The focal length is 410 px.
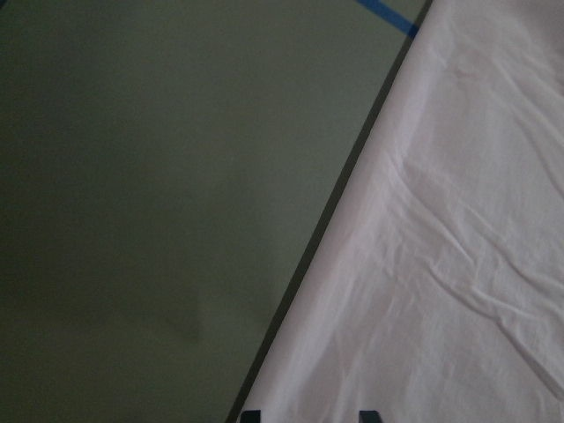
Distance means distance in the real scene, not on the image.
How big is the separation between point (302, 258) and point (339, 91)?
104 mm

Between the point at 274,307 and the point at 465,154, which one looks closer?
the point at 274,307

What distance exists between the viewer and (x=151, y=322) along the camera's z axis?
20.5cm

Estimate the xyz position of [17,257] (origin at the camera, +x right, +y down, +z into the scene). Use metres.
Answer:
(-0.126, 0.021, 0.194)

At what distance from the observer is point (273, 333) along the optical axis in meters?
0.221

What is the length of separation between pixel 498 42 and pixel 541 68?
0.039 meters

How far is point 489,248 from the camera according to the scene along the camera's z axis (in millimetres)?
261

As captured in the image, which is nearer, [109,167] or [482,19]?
[109,167]

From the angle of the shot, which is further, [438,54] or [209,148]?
[438,54]

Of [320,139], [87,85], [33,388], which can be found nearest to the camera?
[33,388]

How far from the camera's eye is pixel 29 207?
0.649ft

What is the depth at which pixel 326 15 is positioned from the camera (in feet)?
0.833

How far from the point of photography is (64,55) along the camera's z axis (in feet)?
0.695

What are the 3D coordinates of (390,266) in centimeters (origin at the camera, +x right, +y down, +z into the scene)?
(6.4, 3.1, 24.3)

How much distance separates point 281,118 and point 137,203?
0.093 metres

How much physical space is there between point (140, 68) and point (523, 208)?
25.3 centimetres

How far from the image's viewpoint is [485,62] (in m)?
0.280

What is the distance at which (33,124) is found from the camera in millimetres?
203

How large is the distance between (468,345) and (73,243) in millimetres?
230

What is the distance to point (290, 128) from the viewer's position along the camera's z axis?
23.7cm

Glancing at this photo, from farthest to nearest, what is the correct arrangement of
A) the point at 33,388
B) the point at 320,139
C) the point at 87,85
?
1. the point at 320,139
2. the point at 87,85
3. the point at 33,388

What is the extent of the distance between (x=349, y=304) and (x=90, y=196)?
150 millimetres

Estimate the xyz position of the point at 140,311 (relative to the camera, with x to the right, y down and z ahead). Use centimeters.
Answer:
(-7.1, 4.9, 20.5)
